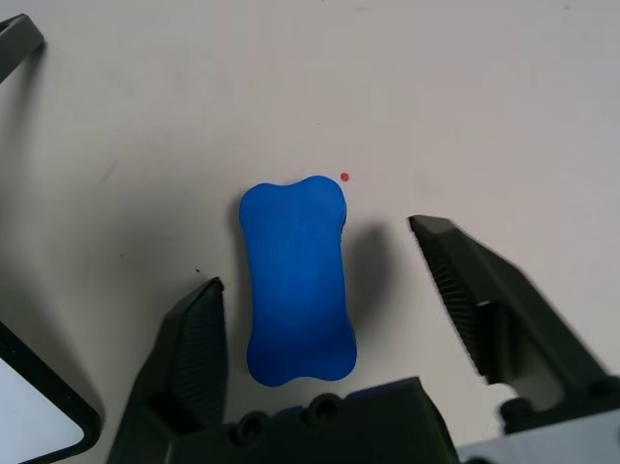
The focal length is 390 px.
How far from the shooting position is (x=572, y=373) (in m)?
0.067

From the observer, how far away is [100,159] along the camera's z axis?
6.08 inches

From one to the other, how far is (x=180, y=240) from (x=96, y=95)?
2.62 inches

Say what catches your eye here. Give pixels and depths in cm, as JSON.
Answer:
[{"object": "eraser", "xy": [297, 280], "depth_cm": 14.6}]

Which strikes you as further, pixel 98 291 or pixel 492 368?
pixel 98 291

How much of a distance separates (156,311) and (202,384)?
73 mm

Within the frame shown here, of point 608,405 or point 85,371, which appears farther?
point 85,371

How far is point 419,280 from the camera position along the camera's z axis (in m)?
0.170

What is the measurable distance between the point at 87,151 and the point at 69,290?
0.057 m

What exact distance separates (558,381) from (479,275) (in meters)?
0.028

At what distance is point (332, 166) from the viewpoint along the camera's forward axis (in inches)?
6.45

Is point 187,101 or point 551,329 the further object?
point 187,101

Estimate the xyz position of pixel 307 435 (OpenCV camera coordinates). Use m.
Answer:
(0.000, 0.033, 0.064)

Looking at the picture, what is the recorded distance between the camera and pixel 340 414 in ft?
0.213

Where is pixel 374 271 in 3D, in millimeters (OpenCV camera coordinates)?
(27, 17, 168)

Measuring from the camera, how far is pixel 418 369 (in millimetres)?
171

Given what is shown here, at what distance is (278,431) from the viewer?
65mm

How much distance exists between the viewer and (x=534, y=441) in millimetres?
61
